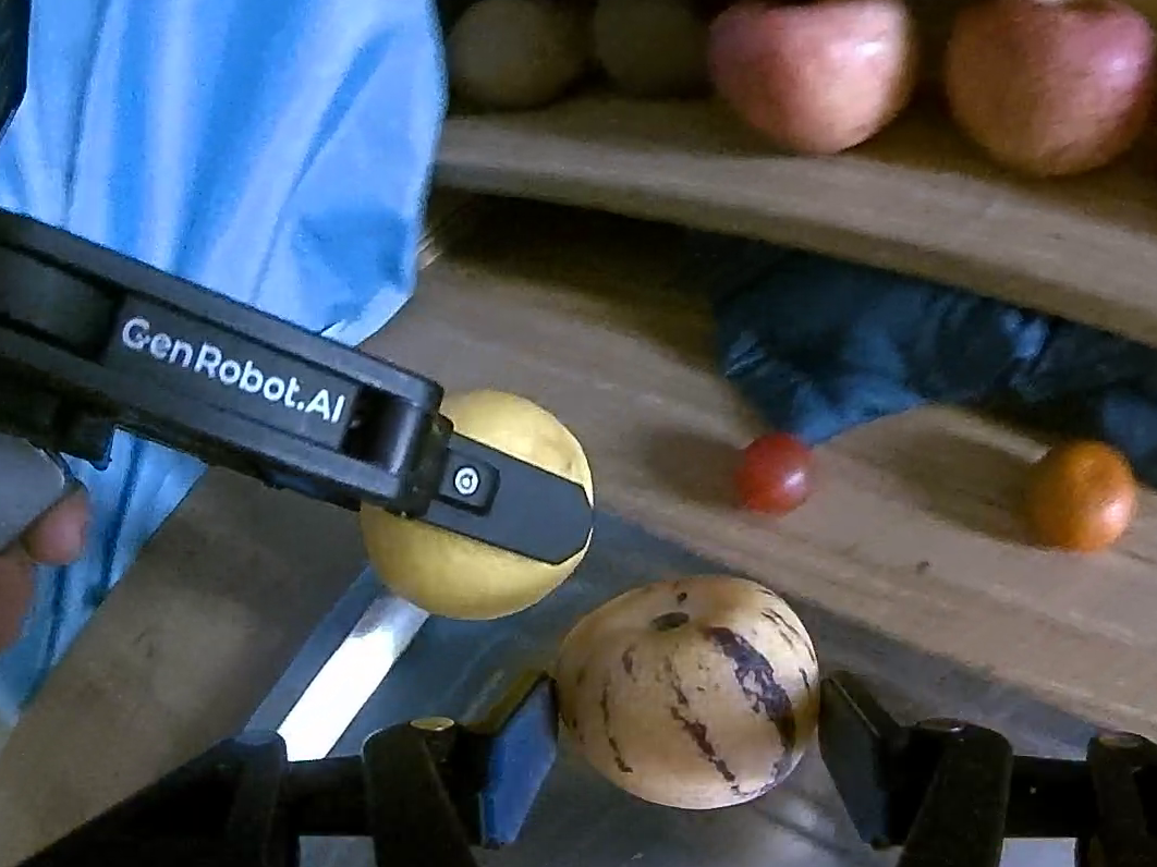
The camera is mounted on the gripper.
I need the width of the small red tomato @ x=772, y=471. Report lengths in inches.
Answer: 0.9 in
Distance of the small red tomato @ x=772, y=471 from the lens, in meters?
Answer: 0.237 m
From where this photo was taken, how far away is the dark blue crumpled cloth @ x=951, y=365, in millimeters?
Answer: 236 mm
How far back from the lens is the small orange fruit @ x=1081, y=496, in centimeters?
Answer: 20.9 cm
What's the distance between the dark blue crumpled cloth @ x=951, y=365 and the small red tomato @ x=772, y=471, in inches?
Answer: 2.5 in
